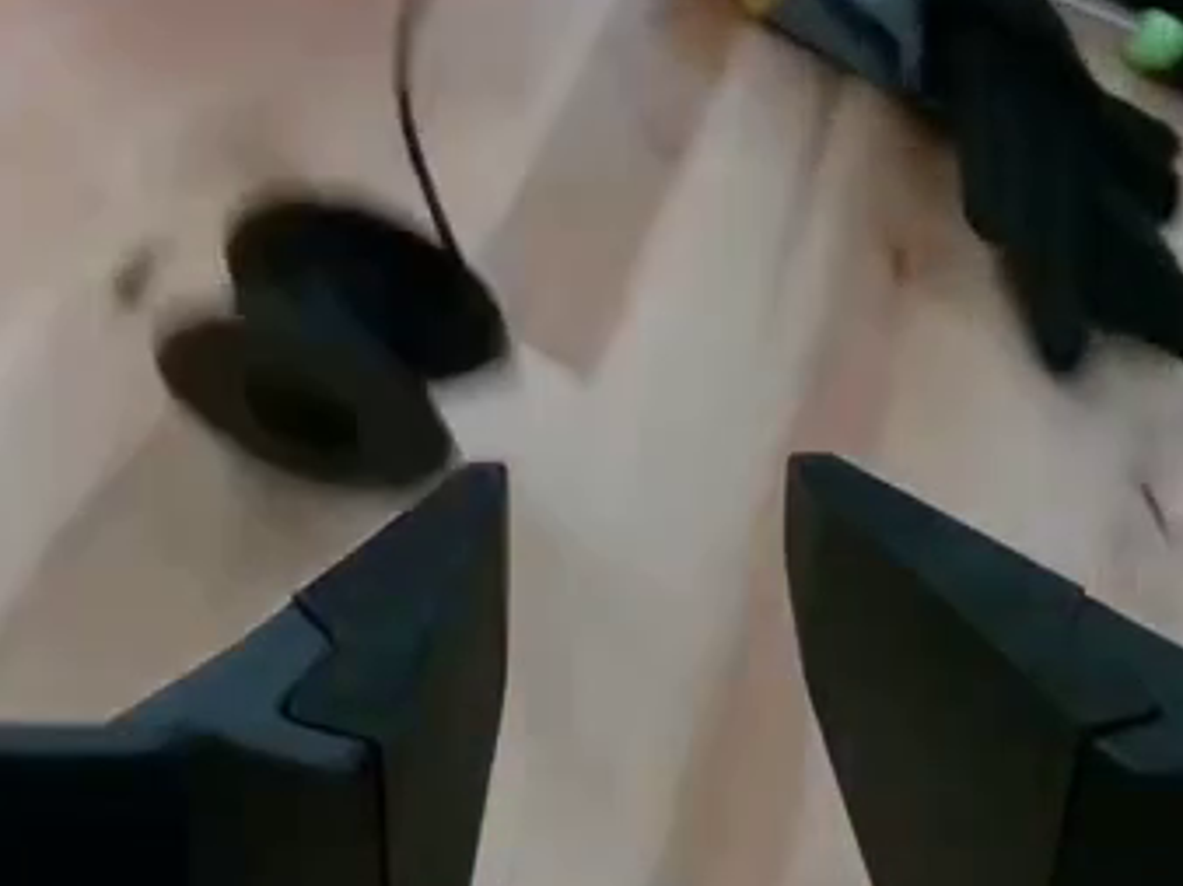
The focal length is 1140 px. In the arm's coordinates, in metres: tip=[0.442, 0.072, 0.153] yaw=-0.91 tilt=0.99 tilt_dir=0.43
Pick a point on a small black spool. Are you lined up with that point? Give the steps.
Small black spool: at (323, 330)
Where the gripper would land, going straight down: (324, 813)
Offset right in the picture ~ -0.019 m
Offset up in the picture ~ 0.085 m
Picture right, in the arm's axes = (cos(yaw), sin(yaw)) = (cos(-0.91), sin(-0.91)) = (0.614, -0.790)
Picture up, in the arm's axes = (-sin(yaw), cos(yaw)) = (0.790, 0.614)
Move = offset right * picture right + offset up * picture up = -0.019 * (0.614, -0.790) + 0.085 * (0.790, 0.614) = (0.055, 0.067) m
New position = tip + move = (0.442, 0.072) + (0.055, 0.067) = (0.497, 0.139) m
Length of the move = sqrt(0.055**2 + 0.067**2) = 0.087 m
Lined up (within 0.02 m)? 0.087 >= 0.02, so no
